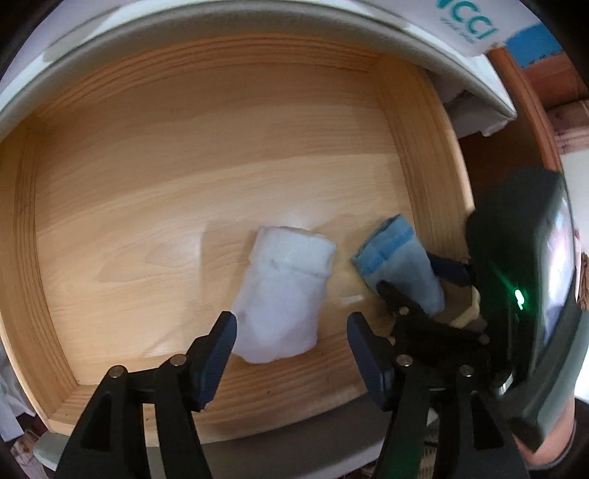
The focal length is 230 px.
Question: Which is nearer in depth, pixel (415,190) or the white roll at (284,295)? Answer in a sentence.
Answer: Of pixel (415,190) and the white roll at (284,295), the camera is closer to the white roll at (284,295).

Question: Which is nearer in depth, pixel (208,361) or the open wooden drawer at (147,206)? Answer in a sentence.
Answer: Of pixel (208,361) and the open wooden drawer at (147,206), the camera is closer to pixel (208,361).

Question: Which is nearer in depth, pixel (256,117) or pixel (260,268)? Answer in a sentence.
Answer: Of pixel (256,117) and pixel (260,268), the camera is closer to pixel (260,268).

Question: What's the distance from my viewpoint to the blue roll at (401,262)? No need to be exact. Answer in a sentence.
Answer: The blue roll at (401,262) appears at a camera distance of 6 inches.

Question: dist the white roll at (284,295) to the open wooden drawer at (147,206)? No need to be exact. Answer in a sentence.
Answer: A straight line from the white roll at (284,295) to the open wooden drawer at (147,206) would be 5 inches long.

